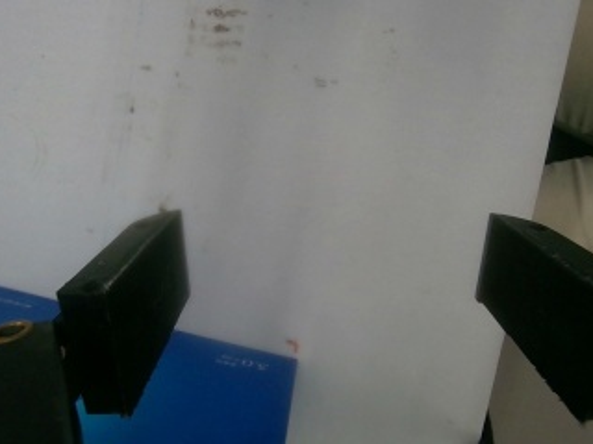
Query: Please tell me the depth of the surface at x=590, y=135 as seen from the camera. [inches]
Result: 17.5 in
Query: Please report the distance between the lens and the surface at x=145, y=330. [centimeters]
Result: 8.2 cm
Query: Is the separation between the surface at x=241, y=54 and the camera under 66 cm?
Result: Yes
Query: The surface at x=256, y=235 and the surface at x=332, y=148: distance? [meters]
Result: 0.081 m
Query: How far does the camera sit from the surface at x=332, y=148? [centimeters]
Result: 28.1 cm
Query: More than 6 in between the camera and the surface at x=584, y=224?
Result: Yes
